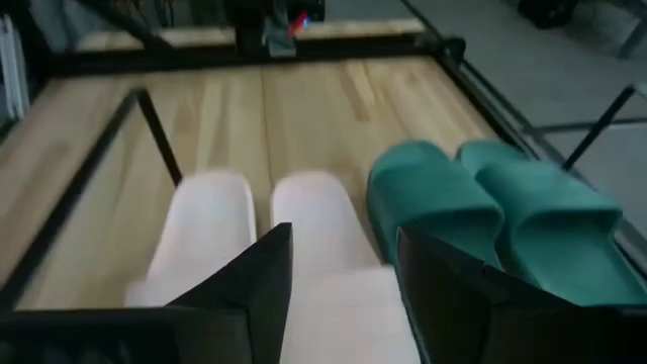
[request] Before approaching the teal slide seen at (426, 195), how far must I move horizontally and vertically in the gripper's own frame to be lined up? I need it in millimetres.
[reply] 74 mm right, 51 mm down
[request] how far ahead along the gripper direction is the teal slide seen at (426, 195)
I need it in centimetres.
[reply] roughly 15.2 cm
